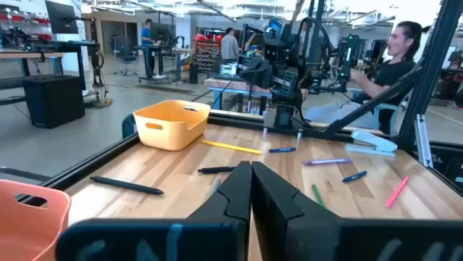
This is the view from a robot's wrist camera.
> If the robot clears objects from right to left in the image, which does it pick first, the green pencil at (314, 185) or the red pencil at (391, 200)?
the red pencil
> Suppose the black pen at (126, 185) gets towed away from the red pencil at (391, 200). Which side of the black pen at (126, 185) is at the front, left or right?
left
> If a spotlight sweeping sideways lit the green pencil at (314, 185) first and then the black pen at (126, 185), which way was it moving, right or left?
left
